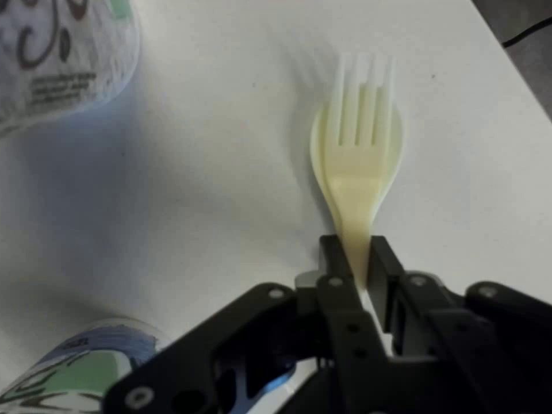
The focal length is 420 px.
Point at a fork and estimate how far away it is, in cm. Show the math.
Location: (360, 171)
Opposite edges: (360, 87), (360, 287)
Size in pixels = 287 - 87 = 200 px
Real size ≈ 7.9 cm
Distance from the camera = focal length · real size / size in pixels = 420 · 7.9 / 200 = 16.6 cm
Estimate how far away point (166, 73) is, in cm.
16.4
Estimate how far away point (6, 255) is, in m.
0.186
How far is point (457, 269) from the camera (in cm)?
18.4
